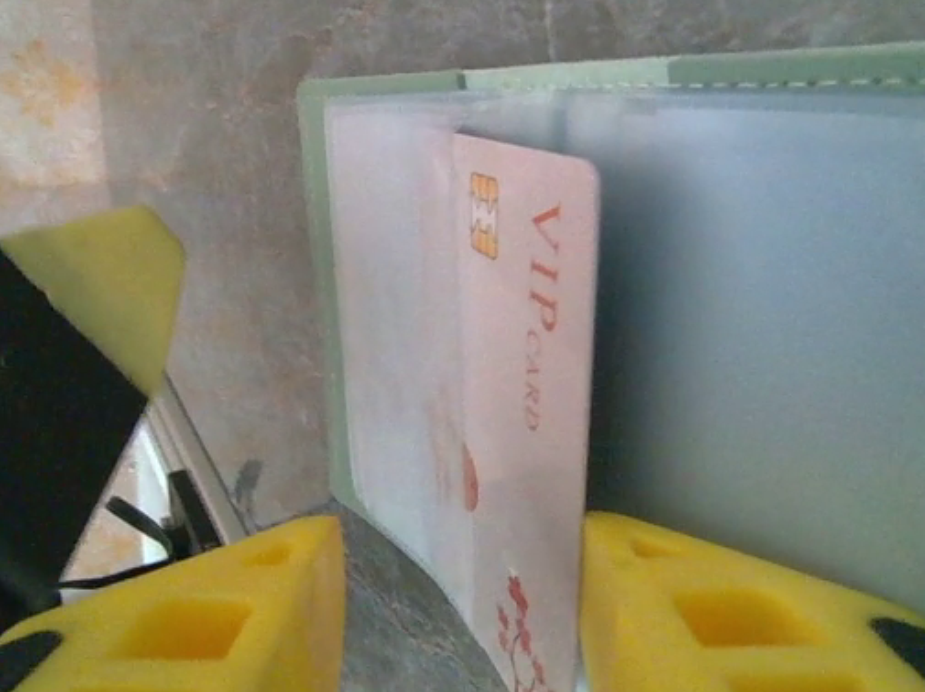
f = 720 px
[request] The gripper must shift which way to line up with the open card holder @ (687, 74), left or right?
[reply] right
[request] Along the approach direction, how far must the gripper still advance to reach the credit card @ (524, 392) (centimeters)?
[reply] 1.3 cm
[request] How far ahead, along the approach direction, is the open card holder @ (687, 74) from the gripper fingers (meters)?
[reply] 0.019 m
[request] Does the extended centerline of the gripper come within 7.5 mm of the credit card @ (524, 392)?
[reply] nope
